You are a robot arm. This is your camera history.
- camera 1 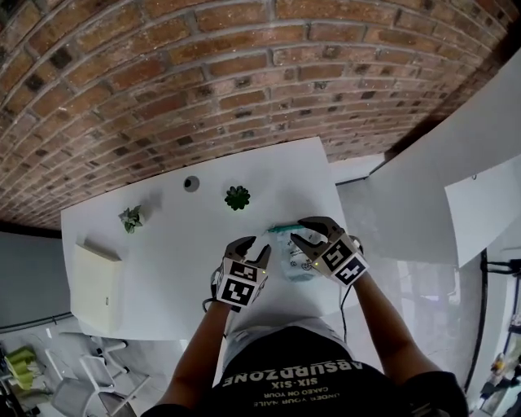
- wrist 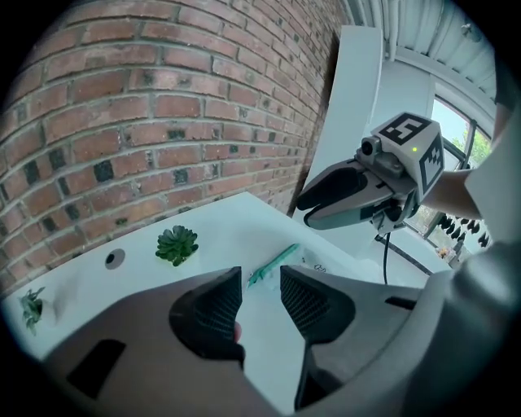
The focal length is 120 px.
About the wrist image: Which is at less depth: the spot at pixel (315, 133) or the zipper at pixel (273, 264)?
Looks like the zipper at pixel (273, 264).
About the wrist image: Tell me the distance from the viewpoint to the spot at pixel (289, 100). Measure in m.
Approximately 0.424 m.
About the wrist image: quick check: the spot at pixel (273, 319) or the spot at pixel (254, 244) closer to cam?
That's the spot at pixel (273, 319).
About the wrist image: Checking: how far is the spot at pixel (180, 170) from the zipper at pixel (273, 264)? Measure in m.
They're about 0.320 m apart.
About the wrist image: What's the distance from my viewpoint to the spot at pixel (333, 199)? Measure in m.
It's 0.132 m away.
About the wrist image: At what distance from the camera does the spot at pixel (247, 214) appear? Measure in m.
Looks like 0.390 m.
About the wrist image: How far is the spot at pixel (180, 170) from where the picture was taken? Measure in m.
It's about 0.284 m away.
